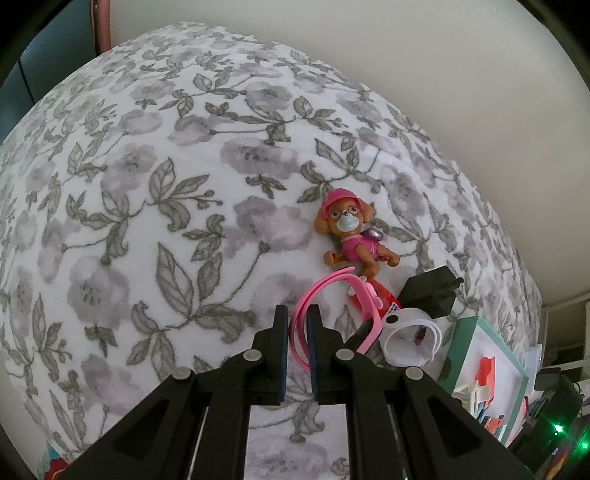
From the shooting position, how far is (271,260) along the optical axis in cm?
17.6

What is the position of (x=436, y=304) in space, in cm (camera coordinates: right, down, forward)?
(11.0, 3.9, 14.8)

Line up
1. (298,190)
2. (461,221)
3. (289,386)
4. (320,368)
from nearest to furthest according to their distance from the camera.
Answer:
(320,368), (289,386), (298,190), (461,221)

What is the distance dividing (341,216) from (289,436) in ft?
0.586

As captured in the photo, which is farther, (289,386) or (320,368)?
(289,386)

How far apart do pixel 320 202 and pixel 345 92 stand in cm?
22.8

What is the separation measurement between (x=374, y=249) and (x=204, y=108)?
0.784 feet

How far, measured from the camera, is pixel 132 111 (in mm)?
186

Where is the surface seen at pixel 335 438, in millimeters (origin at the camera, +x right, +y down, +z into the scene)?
(34, 155, 142)

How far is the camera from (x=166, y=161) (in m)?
0.178

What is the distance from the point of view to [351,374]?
0.067 metres

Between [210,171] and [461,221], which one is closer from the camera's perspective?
[210,171]

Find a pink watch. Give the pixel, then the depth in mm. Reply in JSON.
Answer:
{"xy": [334, 295], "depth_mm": 180}

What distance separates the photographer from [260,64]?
0.265 meters

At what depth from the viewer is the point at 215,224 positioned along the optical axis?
17.3 cm

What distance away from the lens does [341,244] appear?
178mm

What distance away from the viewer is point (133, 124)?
0.593 feet

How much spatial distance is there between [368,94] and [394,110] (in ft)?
0.171
